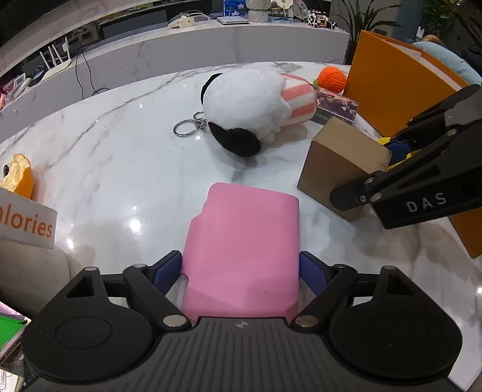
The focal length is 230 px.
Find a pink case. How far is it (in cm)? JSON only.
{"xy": [244, 250], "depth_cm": 13.4}
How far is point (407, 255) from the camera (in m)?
0.16
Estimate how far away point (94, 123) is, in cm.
25.5
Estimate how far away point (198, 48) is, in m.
0.92
